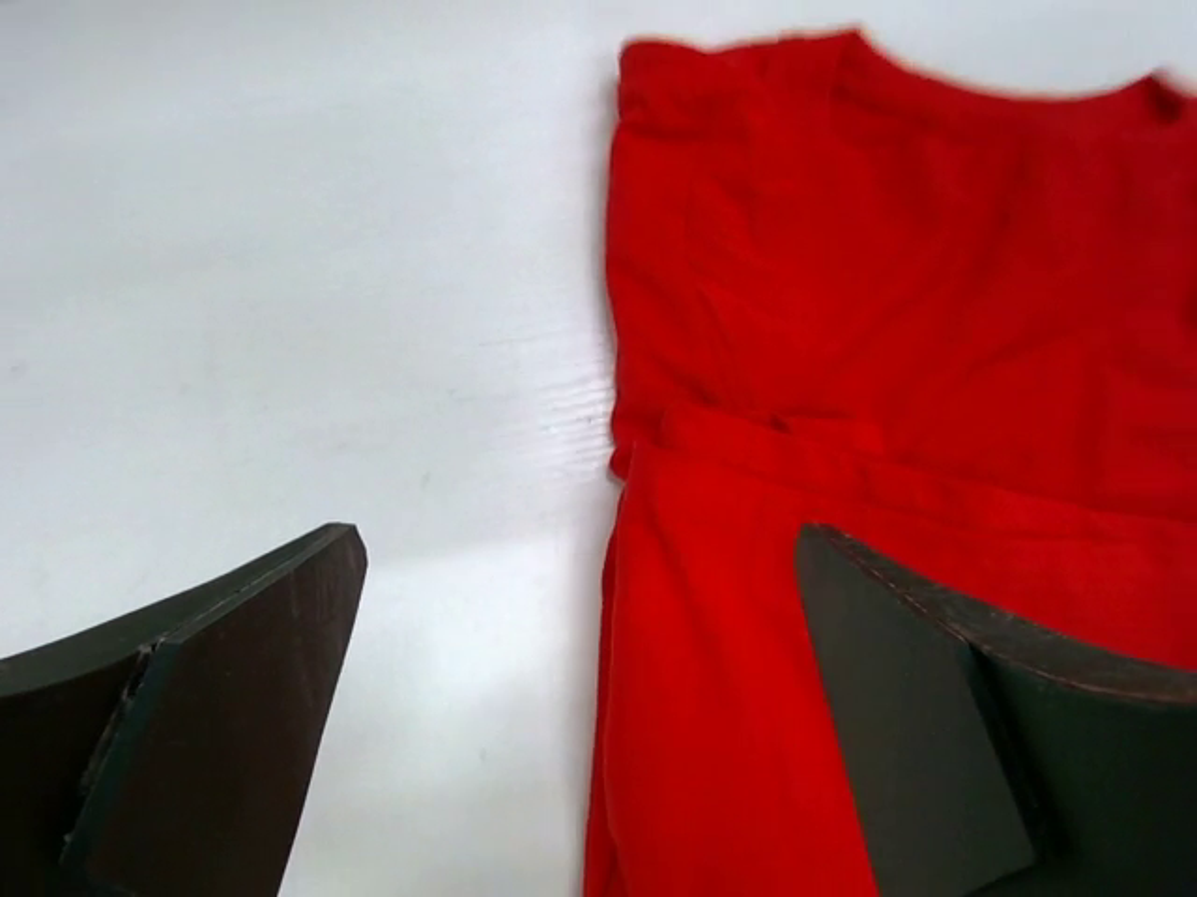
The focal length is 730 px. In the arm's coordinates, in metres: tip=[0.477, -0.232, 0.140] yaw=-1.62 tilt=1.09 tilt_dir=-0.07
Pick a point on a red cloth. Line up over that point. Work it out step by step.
Red cloth: pixel (904, 303)
Going straight down, the gripper lands at: (577, 568)
Offset right in the image ≈ 0.124 m
Offset up in the image ≈ 0.098 m
Image right, in the arm's axes = (cos(yaw), sin(yaw)) = (cos(-1.62), sin(-1.62)) = (-0.049, -0.999)
Image up, in the arm's axes = (-sin(yaw), cos(yaw)) = (0.999, -0.049)
Move = offset right · image right + offset up · image up = 0.124 · (-0.049, -0.999) + 0.098 · (0.999, -0.049) = (0.092, -0.129) m
Goal = tip + move = (0.477, -0.232) + (0.092, -0.129) = (0.569, -0.361) m
Distance to move = √(0.092² + (-0.129)²) = 0.158 m
Lined up before moving (within 0.02 m)? 0.158 ≥ 0.02, so no
